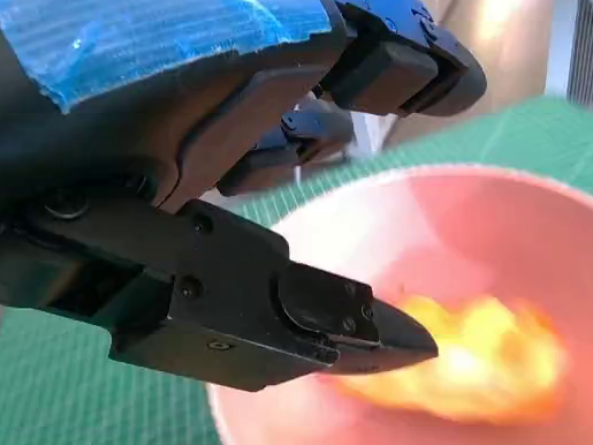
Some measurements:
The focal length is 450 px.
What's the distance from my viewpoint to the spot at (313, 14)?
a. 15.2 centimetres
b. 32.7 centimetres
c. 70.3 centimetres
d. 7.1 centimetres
d
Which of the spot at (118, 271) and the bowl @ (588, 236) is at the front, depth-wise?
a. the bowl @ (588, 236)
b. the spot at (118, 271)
b
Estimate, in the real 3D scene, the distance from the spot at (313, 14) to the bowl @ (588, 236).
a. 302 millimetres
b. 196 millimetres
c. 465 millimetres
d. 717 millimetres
b
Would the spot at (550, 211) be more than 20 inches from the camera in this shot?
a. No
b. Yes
a
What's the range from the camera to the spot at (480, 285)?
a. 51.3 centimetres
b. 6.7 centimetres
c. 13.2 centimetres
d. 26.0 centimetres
d
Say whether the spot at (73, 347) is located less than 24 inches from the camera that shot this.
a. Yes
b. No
a
